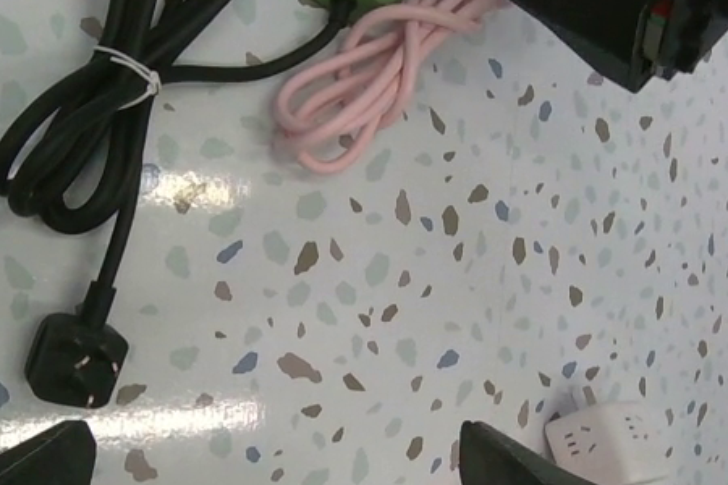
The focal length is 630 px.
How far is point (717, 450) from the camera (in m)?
0.650
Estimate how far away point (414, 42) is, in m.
0.312
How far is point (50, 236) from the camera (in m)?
0.266
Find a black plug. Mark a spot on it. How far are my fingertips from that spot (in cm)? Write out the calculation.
Where the fingertips would meet: at (273, 431), depth ~ 14.8 cm
Black plug: at (76, 358), depth ~ 25.4 cm
Ahead = object depth - fingertip depth = 25.4 - 14.8 = 10.6 cm
Right of the fingertips ~ -8.5 cm
Down from the fingertips ~ -1.2 cm
Total distance = sqrt(ahead**2 + right**2 + down**2) = sqrt(10.6**2 + (-8.5)**2 + (-1.2)**2) = 13.6 cm
